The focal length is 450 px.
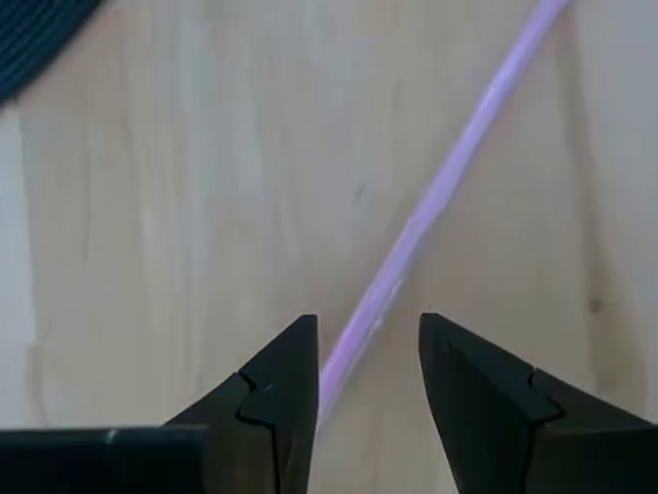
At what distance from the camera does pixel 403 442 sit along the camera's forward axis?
0.439 feet

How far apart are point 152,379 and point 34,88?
0.371 feet

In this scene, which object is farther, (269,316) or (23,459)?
(269,316)

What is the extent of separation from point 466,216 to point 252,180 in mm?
68

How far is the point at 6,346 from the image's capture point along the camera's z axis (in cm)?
15.8

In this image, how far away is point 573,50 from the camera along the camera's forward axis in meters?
0.13

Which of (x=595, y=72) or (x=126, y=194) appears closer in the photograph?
(x=595, y=72)

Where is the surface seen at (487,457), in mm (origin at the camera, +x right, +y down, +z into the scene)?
(26, 35, 72)

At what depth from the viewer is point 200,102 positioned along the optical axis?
0.486ft

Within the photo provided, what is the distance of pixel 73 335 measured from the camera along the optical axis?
0.15 metres

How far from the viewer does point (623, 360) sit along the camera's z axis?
124 mm

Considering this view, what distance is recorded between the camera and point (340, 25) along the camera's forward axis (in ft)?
0.46

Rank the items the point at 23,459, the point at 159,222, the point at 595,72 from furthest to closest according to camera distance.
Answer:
the point at 159,222
the point at 595,72
the point at 23,459

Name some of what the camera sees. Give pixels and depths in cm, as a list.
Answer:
- pink straw [432, 218]: 13.4 cm

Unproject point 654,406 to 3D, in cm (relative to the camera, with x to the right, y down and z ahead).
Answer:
(9.0, 4.4, 12.3)

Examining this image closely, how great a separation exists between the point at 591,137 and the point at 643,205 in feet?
0.08

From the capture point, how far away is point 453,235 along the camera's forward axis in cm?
13.3

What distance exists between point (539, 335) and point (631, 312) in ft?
0.08
